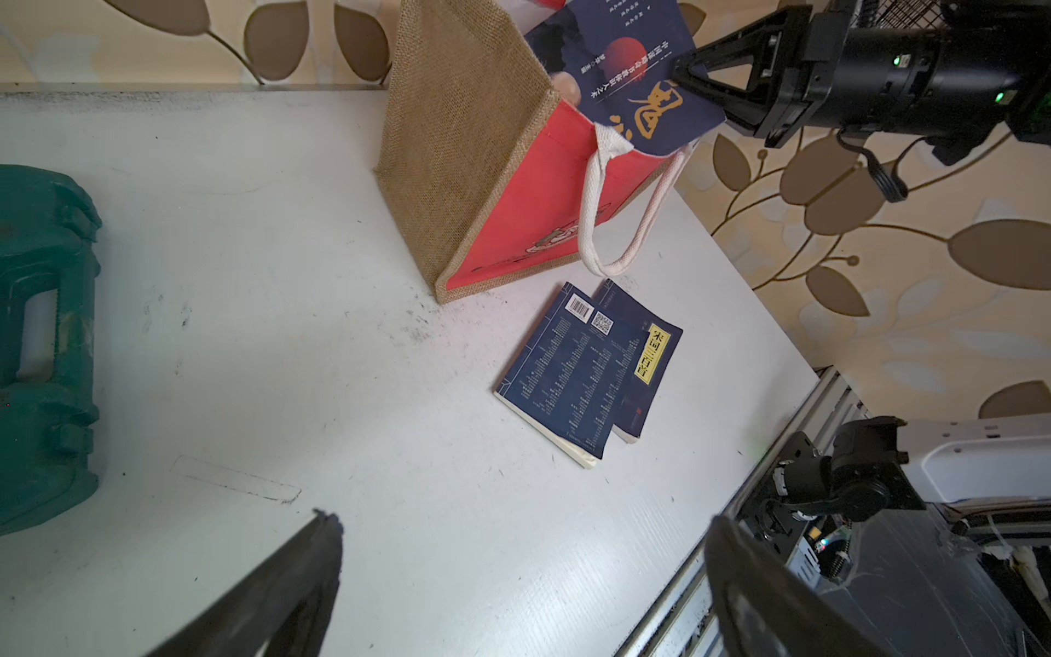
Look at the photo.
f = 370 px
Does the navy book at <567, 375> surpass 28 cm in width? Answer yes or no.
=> no
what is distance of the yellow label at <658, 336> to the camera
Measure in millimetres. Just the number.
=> 509
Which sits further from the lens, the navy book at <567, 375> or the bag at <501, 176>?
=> navy book
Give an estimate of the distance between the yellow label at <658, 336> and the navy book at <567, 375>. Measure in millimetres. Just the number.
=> 167
